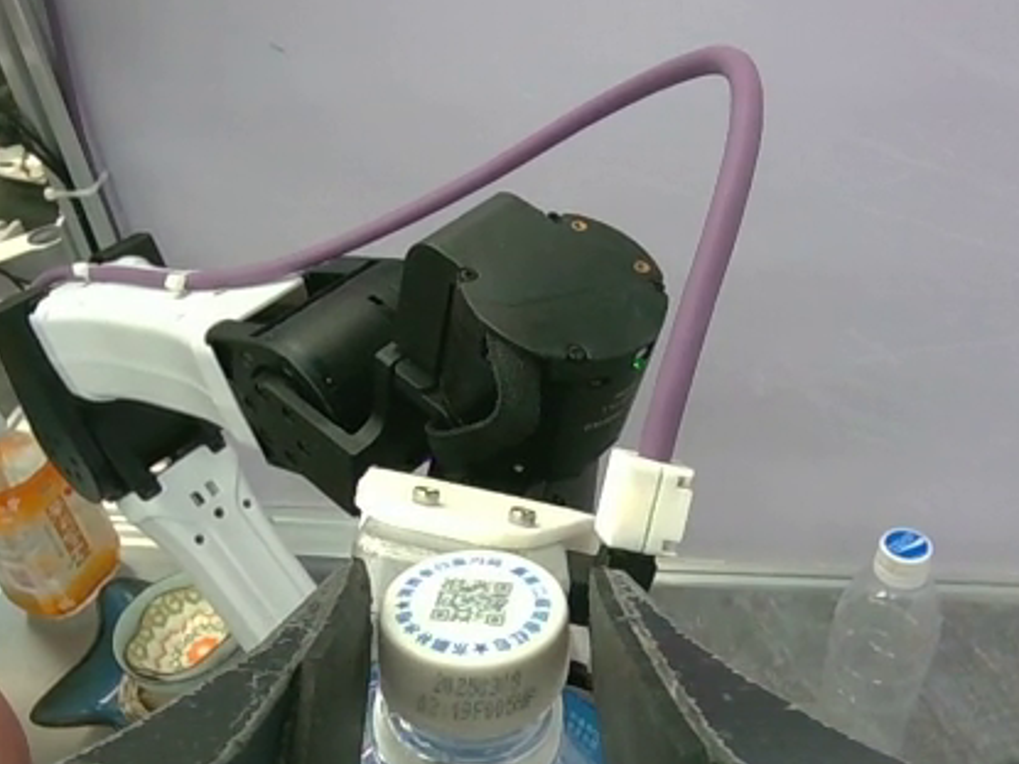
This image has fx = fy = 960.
Operator: Estimate how far from the lens the labelled bottle located at (882, 642) is. I need it in cm. Format: JSON
Robot: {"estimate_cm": 59.7}
Operator: Can the hand, opened 5.3 centimeters, get around the round white cap located at (475, 622)? Format: JSON
Robot: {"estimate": true}
Operator: How far does the camera sit from the round white cap located at (475, 622)? I need it in cm. Format: JSON
Robot: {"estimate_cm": 13.7}
